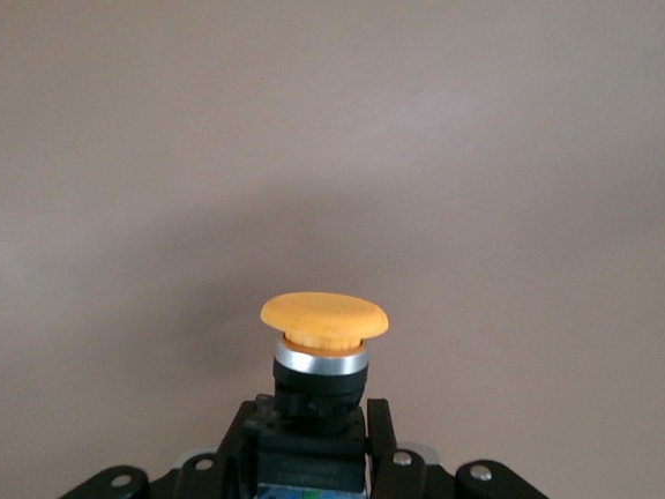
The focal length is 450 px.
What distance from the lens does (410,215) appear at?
0.38 meters

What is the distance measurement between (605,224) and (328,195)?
0.783 ft

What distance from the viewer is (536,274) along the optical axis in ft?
1.26

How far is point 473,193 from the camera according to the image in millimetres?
373

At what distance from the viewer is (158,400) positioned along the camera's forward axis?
0.41 m

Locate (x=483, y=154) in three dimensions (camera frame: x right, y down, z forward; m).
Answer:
(0.125, -0.079, 0.368)

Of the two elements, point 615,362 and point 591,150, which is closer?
point 591,150

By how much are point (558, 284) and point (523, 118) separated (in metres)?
0.15

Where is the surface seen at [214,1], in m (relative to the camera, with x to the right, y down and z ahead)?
(-0.092, -0.193, 0.353)

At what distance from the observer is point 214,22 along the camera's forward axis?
355mm

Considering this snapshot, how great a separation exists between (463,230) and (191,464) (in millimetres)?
311

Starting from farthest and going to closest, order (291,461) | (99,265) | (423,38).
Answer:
(99,265) → (423,38) → (291,461)

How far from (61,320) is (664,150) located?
54.0 cm

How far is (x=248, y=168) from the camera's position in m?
0.38

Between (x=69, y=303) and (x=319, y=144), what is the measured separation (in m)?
0.26

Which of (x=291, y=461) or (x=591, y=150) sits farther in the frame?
(x=591, y=150)

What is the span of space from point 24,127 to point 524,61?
1.344 ft

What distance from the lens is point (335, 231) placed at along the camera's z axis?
0.38 m

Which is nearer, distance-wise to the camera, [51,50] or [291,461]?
[291,461]

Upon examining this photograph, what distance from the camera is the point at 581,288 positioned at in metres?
0.39

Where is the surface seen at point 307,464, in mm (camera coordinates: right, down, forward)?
(-8, 66, 135)

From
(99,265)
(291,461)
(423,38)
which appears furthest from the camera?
(99,265)

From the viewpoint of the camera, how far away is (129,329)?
0.40 metres
